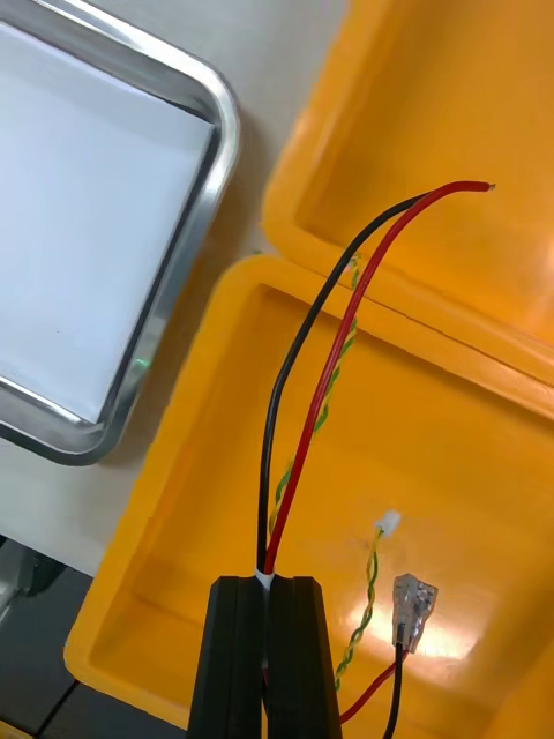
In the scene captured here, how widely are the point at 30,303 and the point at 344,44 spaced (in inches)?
9.55

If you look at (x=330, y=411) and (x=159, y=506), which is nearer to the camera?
(x=159, y=506)

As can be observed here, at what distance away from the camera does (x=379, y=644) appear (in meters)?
0.35

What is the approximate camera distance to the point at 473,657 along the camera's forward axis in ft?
1.13

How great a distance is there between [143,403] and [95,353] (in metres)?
0.05

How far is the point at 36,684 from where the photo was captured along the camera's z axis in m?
1.26

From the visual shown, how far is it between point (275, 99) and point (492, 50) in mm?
122

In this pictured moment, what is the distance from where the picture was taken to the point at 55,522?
1.156 ft

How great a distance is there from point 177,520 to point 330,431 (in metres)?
0.13

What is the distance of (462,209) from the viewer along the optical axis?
0.27 m

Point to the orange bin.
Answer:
(174,507)

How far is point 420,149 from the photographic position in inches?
10.42

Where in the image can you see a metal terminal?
(413,604)

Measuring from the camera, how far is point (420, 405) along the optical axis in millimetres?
301

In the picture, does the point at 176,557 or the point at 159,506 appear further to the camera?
the point at 176,557

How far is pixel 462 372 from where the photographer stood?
0.753ft

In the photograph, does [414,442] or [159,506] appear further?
[414,442]

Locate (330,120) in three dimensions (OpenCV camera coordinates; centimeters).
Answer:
(2.9, -11.4, 20.7)

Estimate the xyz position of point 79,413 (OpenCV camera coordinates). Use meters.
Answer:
(-0.133, 0.032, 0.322)
